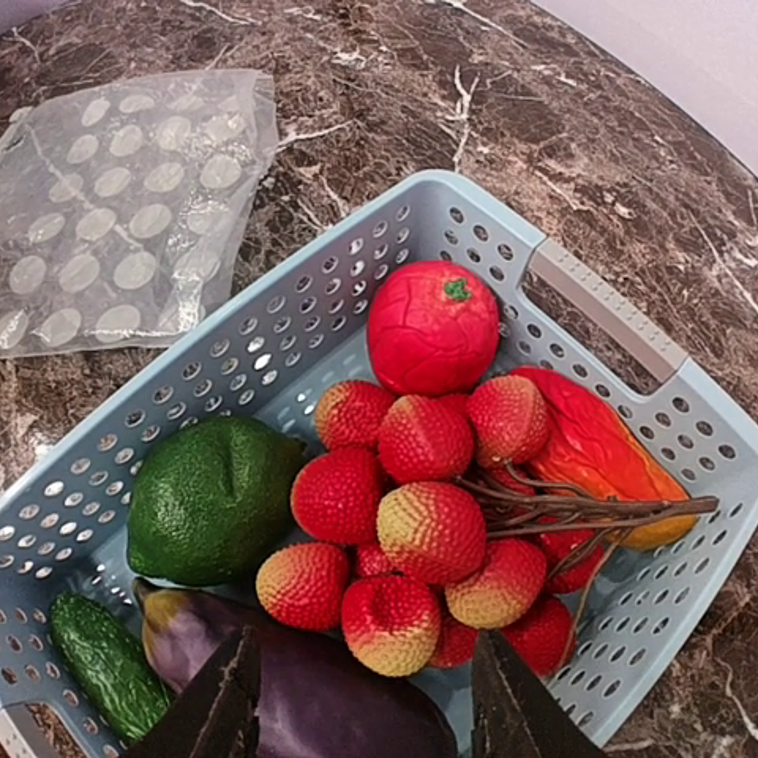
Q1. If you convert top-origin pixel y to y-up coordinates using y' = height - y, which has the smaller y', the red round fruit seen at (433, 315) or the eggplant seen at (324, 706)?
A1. The eggplant

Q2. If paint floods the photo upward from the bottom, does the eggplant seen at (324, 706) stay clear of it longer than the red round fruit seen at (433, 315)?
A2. No

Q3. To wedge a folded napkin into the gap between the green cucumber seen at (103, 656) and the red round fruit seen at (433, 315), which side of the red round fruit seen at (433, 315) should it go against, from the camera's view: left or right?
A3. Left

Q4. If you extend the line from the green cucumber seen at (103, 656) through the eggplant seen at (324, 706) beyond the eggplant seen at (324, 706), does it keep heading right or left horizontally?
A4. Right

